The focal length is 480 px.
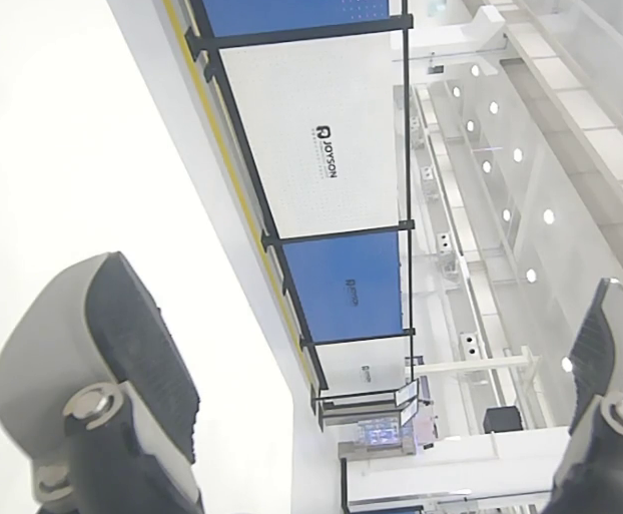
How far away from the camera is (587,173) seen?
15.761 feet

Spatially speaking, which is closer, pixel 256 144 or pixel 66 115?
pixel 66 115

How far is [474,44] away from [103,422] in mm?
6484

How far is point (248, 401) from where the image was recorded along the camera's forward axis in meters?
0.701

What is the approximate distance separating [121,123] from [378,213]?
2.361 meters

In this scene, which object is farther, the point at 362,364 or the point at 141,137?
the point at 362,364

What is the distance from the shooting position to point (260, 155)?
249.8 cm

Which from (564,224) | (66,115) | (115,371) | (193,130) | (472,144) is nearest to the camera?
(115,371)

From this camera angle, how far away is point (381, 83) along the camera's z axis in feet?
7.026

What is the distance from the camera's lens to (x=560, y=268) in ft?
16.730

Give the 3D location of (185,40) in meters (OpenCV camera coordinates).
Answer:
(-0.555, -0.972, 2.110)

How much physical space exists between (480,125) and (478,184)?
888mm

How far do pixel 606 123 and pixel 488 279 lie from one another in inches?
95.77

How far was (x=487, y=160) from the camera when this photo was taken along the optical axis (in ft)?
21.381

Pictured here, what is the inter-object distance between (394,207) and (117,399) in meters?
2.662

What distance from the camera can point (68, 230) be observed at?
0.340 metres

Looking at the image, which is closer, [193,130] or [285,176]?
[193,130]

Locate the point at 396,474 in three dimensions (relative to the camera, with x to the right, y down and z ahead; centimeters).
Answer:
(79.7, 203.1, 414.8)

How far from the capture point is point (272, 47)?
2.118 meters

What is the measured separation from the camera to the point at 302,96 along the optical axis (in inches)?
88.29

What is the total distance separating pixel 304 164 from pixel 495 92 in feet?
15.822

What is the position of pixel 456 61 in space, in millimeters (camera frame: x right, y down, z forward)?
(1940, -2609, 5806)

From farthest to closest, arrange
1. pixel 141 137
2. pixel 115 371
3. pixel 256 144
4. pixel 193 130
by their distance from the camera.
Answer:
pixel 256 144 → pixel 193 130 → pixel 141 137 → pixel 115 371
